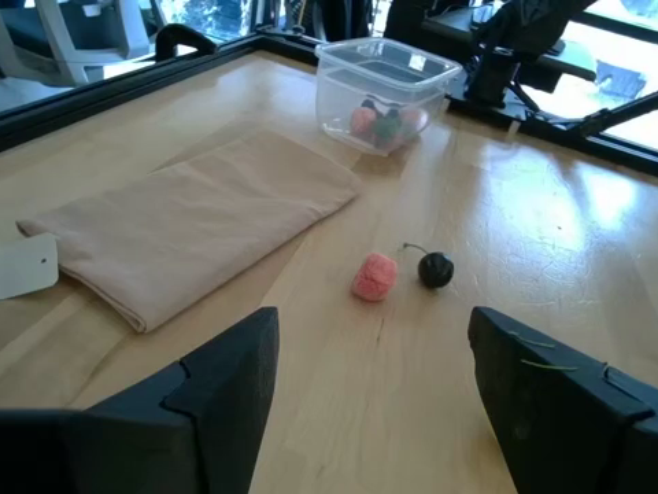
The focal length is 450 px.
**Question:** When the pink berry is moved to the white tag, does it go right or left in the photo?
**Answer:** left

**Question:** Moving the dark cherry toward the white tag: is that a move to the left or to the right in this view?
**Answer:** left

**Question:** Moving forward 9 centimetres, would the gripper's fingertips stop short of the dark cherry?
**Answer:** yes

